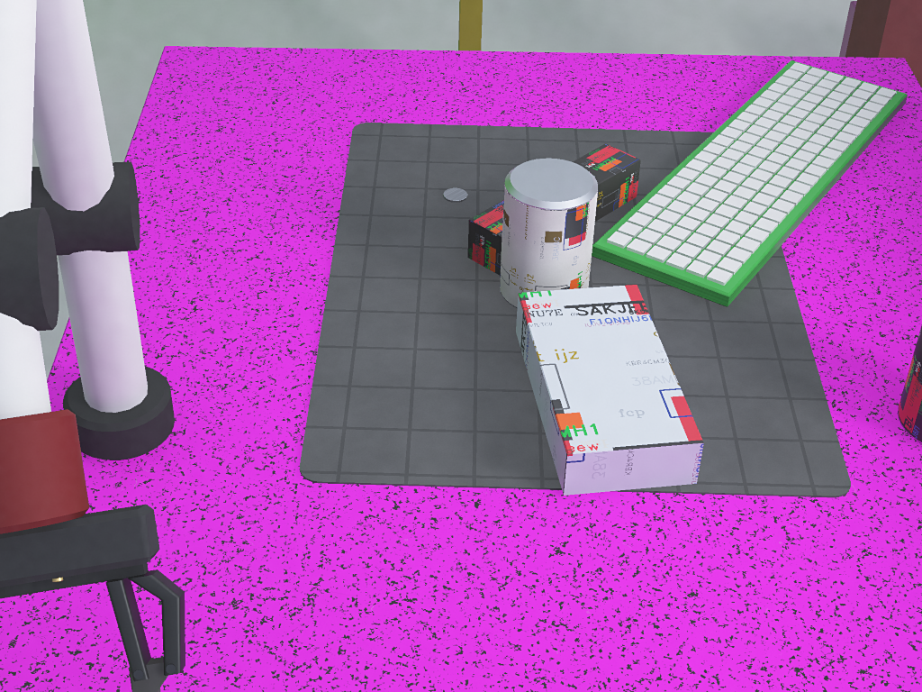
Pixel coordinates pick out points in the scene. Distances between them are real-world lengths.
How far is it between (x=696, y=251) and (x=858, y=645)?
416mm

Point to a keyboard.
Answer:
(750,183)

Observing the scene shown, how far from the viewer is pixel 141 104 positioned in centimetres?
309.6

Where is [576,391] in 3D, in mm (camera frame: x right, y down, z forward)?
(84, 33, 1006)

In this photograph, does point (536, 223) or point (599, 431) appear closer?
point (599, 431)

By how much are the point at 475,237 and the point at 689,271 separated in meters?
0.18

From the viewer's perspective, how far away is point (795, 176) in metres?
1.30

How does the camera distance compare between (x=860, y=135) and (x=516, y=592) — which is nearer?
(x=516, y=592)

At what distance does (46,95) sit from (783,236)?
2.205ft

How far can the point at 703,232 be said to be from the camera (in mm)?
1217

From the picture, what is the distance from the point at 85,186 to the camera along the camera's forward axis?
867mm

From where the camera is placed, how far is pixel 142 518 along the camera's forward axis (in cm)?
64.7

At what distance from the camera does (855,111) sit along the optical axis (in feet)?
4.59

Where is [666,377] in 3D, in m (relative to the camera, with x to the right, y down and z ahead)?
(0.151, 0.023, 1.021)

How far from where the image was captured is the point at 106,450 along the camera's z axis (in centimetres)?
98.8

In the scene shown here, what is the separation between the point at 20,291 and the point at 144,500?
358 millimetres

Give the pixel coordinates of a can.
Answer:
[546,227]

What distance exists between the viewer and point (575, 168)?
1.12m

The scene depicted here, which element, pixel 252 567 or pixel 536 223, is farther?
pixel 536 223
